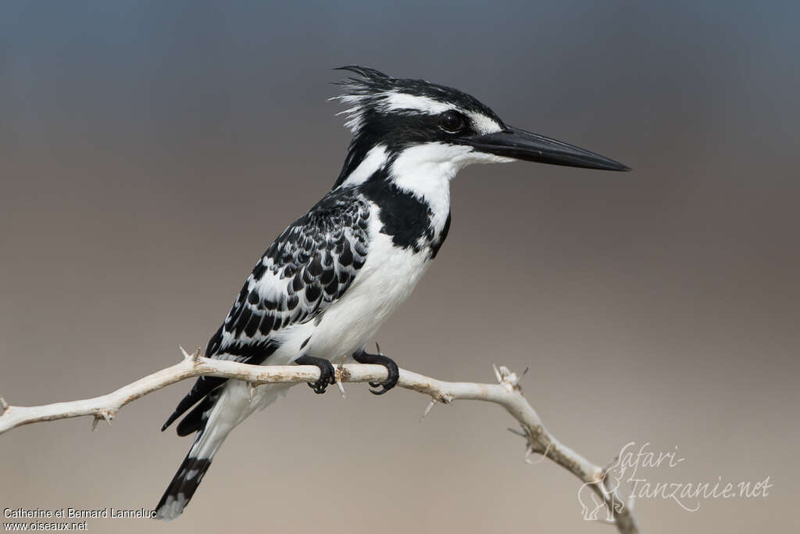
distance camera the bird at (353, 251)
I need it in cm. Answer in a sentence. From where the picture was taken, the bird at (353, 251) is about 49.1 cm away.
